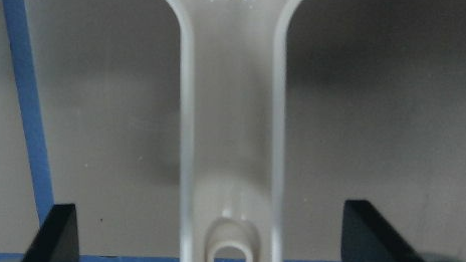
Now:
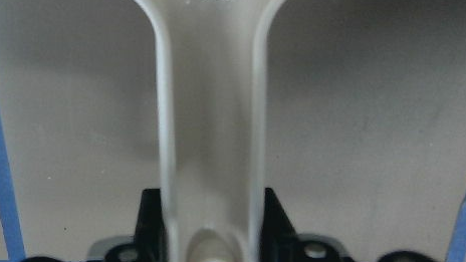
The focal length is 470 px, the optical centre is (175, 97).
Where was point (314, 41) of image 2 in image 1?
[358, 15]
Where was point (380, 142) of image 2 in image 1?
[430, 123]
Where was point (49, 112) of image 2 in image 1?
[87, 96]
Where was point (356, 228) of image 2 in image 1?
[407, 220]
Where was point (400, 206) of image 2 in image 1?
[454, 195]
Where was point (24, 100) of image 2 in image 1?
[63, 83]
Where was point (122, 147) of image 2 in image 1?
[159, 131]
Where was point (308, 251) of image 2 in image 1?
on the gripper
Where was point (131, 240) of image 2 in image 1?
on the gripper
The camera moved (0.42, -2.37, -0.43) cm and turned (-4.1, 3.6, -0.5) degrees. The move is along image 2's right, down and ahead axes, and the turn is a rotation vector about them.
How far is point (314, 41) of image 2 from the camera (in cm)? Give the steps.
In image 1: (358, 15)
Lens distortion: small
Without the rotation = (358, 15) rotated by (4.1, -3.6, 0.5) degrees = (328, -16)
Shift in y = -16 − 41 = -57 px
Pixels from centre = -16 − 97 = -113 px
Depth = (focal length × move down − pixels from centre × move ahead) ÷ shift = (470 × (-2.37) − (-113) × (-0.43)) ÷ (-57) = (-1113.9 − 48.59) ÷ (-57) = -1162.49 ÷ (-57) = 20.4 cm
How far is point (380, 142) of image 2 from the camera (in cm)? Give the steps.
In image 1: (430, 123)
Lens distortion: small
Without the rotation = (430, 123) rotated by (4.1, -3.6, 0.5) degrees = (393, 91)
Shift in y = 91 − 142 = -51 px
Pixels from centre = 91 − 97 = -6 px
Depth = (focal length × move down − pixels from centre × move ahead) ÷ shift = (470 × (-2.37) − (-6) × (-0.43)) ÷ (-51) = (-1113.9 − 2.58) ÷ (-51) = -1116.48 ÷ (-51) = 21.9 cm
